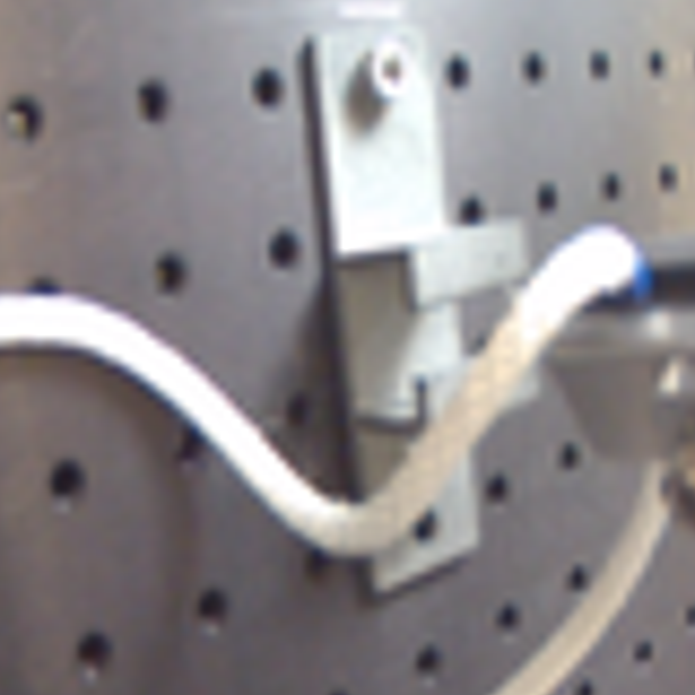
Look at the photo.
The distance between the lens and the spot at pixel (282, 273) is 18.0cm.
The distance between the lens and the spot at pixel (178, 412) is 16.8cm.
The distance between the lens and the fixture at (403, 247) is 16.4cm.
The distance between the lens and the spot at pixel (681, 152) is 24.9cm.
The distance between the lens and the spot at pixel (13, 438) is 15.2cm.
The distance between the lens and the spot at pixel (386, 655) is 19.5cm.
